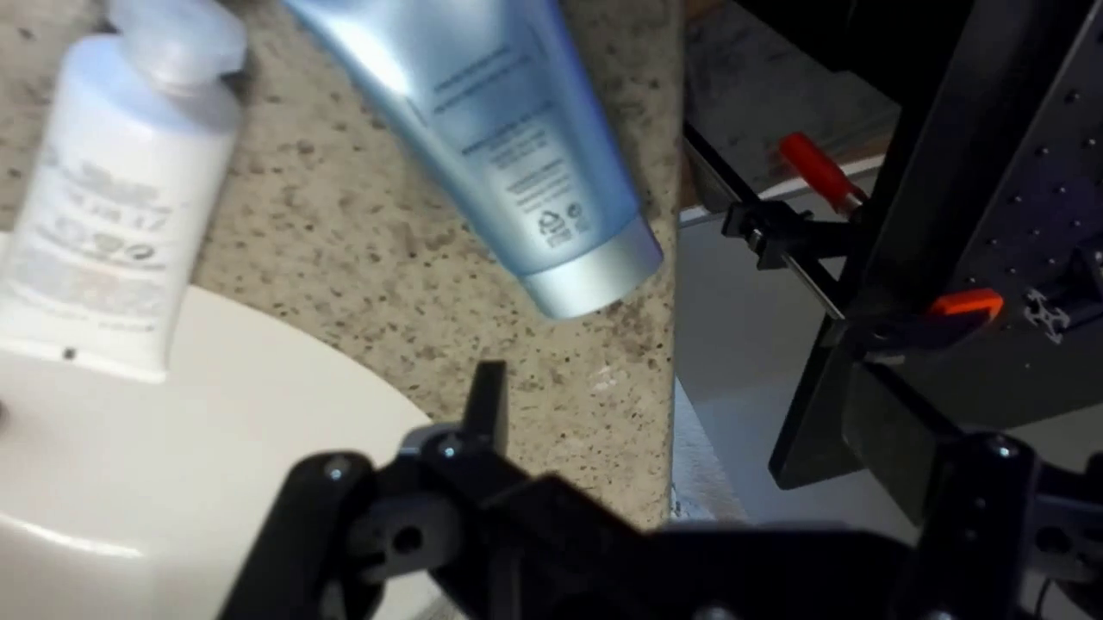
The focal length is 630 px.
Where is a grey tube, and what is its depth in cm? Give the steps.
Location: (503, 151)
Endpoints: (428, 170), (574, 49)
Size in the image = √((574 − 428)² + (170 − 49)²) = 190 px
Physical size ≈ 4.4 cm
Distance from the camera = focal length × physical size / size in the image = 630 × 4.4 / 190 = 14.6 cm
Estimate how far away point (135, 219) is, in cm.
13.4
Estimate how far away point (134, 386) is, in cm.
20.3
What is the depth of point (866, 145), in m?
1.39
